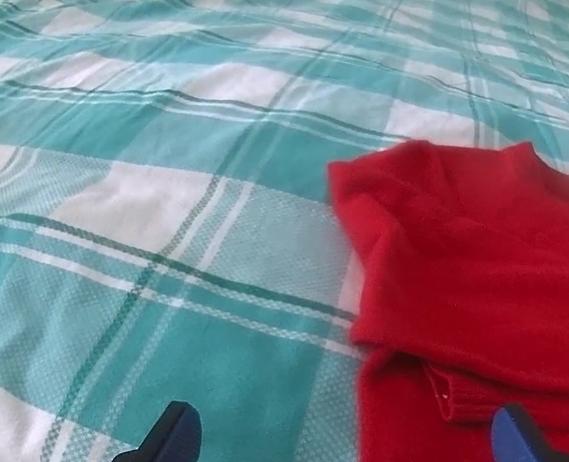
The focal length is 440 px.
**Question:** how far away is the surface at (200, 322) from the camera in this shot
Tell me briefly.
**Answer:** 19.5 cm.

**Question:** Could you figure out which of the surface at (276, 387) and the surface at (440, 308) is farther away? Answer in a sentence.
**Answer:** I'd go with the surface at (440, 308).

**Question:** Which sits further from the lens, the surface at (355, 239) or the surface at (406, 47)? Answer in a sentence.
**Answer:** The farther one is the surface at (406, 47).

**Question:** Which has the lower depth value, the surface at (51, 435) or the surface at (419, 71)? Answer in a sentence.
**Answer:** The surface at (51, 435) is the nearer one.

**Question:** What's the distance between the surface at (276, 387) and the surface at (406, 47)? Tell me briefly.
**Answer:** Approximately 54.3 cm.

